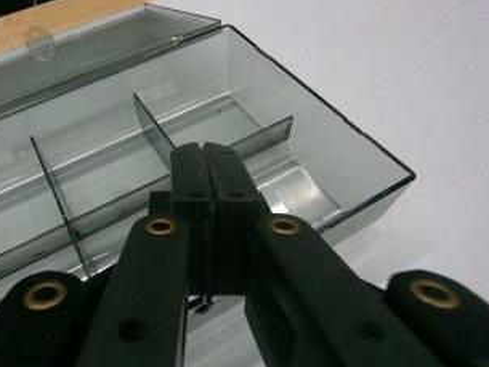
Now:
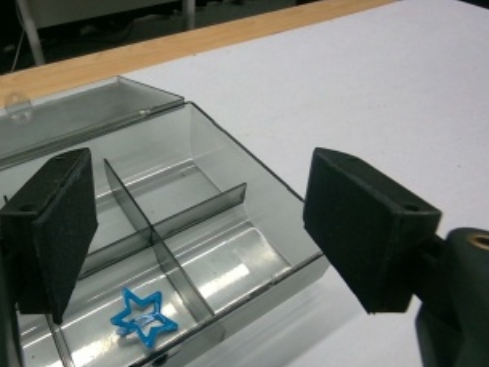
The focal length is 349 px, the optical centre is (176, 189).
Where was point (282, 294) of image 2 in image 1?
[336, 238]
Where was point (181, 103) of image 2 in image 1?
[218, 27]
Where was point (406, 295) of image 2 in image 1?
on the gripper
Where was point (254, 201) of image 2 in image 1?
[300, 137]
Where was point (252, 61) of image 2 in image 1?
out of view
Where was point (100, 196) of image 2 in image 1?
[131, 135]
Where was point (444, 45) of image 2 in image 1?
out of view
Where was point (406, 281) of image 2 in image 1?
on the gripper
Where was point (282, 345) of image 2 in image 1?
hidden
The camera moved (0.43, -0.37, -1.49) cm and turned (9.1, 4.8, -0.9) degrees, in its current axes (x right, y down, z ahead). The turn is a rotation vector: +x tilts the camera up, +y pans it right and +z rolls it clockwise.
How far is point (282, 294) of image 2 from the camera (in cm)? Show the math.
In image 1: (336, 238)
Lens distortion: small
Without the rotation = (336, 238) rotated by (-9.1, -4.8, 0.9) degrees = (306, 296)
Parallax in x = 306 - 282 = 24 px
Pixels from centre = 306 - 176 = 130 px
Depth = (focal length * move right - pixels from centre * move ahead) / parallax = (349 * 0.43 - 130 * (-1.49)) / 24 = (150.07 - (-193.7)) / 24 = 343.77 / 24 = 14.3 cm
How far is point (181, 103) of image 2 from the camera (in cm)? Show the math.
In image 1: (218, 27)
Lens distortion: small
Without the rotation = (218, 27) rotated by (-9.1, -4.8, 0.9) degrees = (189, 91)
Parallax in y = 91 - 103 = -12 px
Pixels from centre = 91 - 189 = -98 px
Depth = (focal length * move down - pixels from centre * move ahead) / parallax = (349 * (-0.37) - (-98) * (-1.49)) / (-12) = (-129.13 - 146.02) / (-12) = -275.15 / (-12) = 22.9 cm
